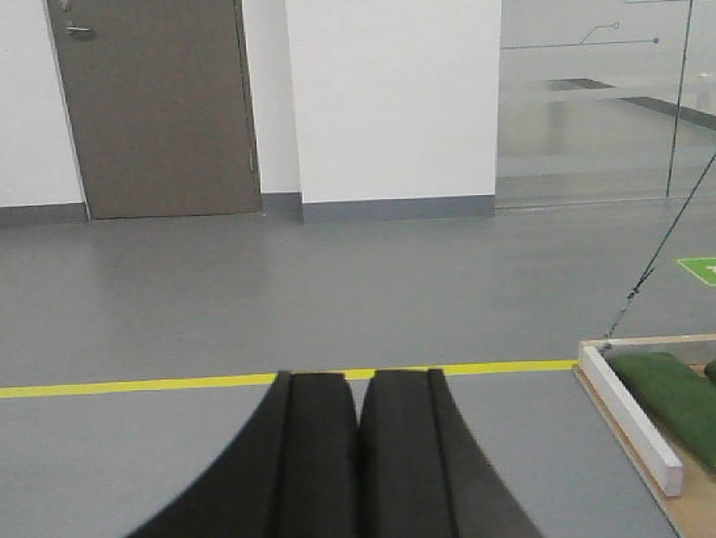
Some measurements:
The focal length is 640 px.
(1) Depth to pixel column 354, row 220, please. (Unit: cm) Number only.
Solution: 321.9
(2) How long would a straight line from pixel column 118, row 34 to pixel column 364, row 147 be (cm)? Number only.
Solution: 130.0
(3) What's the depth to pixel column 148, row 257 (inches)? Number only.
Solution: 113.9
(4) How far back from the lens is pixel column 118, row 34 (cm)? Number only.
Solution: 310.2
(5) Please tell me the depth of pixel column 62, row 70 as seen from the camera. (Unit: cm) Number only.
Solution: 315.9
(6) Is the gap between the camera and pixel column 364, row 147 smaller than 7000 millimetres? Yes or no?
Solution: Yes.
